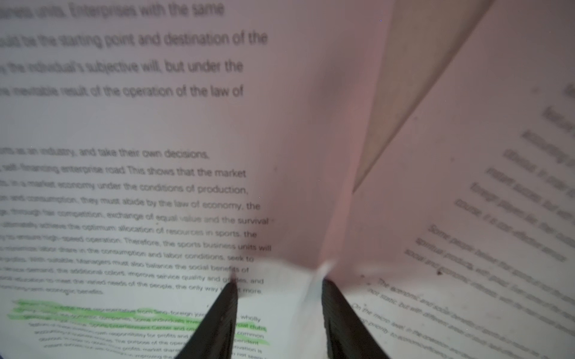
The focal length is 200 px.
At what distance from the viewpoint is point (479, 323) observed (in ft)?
0.318

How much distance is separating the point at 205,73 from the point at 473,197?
98mm

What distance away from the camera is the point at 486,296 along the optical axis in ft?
0.294

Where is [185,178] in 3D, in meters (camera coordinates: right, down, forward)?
(-0.034, 0.000, 0.075)

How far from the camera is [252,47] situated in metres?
0.057

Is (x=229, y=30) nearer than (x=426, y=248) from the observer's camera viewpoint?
Yes

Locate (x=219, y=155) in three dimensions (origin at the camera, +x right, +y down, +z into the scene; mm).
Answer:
(-20, -8, 71)

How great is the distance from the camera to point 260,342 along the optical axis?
115mm

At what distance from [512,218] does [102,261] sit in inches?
6.78

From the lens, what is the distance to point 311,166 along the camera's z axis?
0.071 metres

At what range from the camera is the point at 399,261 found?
8.5 centimetres

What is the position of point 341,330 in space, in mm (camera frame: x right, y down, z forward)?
(22, 48, 68)

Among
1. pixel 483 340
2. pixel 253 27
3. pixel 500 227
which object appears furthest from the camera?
pixel 483 340

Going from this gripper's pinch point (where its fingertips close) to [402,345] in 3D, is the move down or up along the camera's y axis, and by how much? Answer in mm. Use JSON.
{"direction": "down", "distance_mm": 34}

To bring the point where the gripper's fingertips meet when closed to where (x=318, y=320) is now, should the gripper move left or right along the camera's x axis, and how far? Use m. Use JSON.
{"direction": "right", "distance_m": 0.023}

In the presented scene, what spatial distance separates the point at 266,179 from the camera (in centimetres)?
7.4

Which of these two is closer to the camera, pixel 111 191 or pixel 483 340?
pixel 111 191

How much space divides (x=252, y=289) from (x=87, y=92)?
0.096 m

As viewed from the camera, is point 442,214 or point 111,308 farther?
point 111,308

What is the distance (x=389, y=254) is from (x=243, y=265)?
0.208 ft

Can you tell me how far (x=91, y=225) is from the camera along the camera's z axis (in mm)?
87

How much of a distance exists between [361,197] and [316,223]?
1.9 centimetres

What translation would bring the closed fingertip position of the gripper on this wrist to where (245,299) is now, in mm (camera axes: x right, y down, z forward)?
(-15, 6, 7)

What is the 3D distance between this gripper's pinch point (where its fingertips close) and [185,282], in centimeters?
4.4

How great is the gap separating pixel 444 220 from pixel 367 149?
0.042m

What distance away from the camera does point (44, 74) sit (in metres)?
0.062

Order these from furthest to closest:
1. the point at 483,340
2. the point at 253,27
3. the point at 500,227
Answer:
the point at 483,340
the point at 500,227
the point at 253,27
